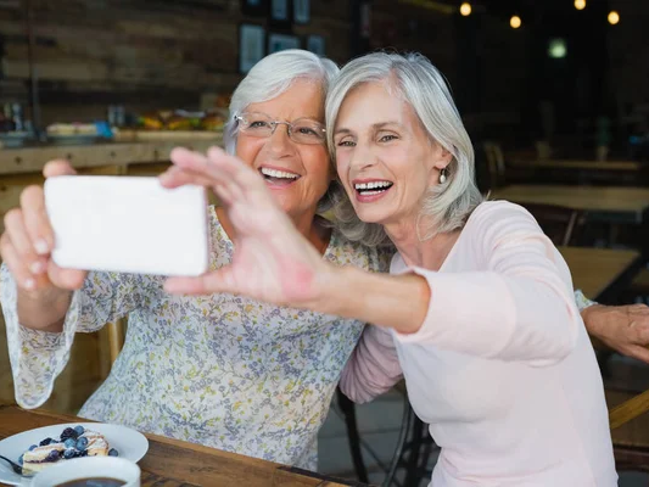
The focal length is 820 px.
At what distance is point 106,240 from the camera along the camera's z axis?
2.80 ft

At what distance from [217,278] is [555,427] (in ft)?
2.36

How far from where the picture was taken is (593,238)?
6.84 meters

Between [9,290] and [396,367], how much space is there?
2.54ft

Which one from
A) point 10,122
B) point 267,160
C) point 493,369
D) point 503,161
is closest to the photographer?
point 493,369

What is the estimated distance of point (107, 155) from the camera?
3.27 metres

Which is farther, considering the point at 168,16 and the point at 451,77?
the point at 451,77

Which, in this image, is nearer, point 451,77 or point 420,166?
point 420,166

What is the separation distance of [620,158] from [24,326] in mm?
7897

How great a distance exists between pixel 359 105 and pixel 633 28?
39.3ft

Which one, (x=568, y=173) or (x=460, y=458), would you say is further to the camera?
(x=568, y=173)

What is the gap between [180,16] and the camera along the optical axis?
603 centimetres

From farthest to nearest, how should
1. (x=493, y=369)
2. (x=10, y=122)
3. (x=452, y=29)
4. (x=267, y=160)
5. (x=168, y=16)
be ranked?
1. (x=452, y=29)
2. (x=168, y=16)
3. (x=10, y=122)
4. (x=267, y=160)
5. (x=493, y=369)

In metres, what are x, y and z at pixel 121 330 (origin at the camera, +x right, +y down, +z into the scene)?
(-0.46, 0.20, 1.87)

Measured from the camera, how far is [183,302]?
1576 millimetres

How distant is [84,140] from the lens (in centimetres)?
354

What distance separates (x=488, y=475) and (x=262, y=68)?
0.87 meters

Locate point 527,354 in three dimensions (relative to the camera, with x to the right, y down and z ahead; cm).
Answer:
(24, 13, 95)

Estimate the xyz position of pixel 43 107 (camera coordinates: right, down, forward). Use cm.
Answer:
(-171, -82, 500)

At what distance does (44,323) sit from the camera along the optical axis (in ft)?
4.16

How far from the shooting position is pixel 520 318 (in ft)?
3.02

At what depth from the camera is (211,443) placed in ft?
5.28

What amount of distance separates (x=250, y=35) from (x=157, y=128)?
113 inches
